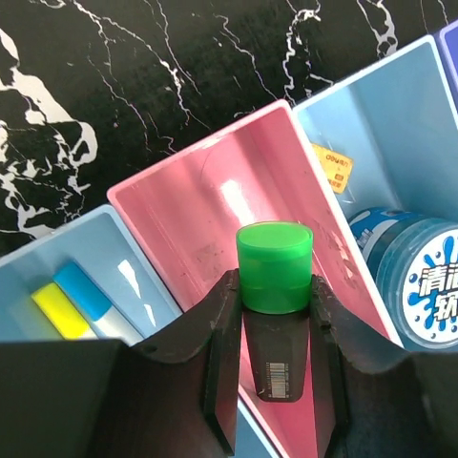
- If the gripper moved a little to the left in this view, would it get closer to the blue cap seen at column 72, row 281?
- yes
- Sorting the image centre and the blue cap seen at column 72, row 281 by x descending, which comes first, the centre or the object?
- the centre
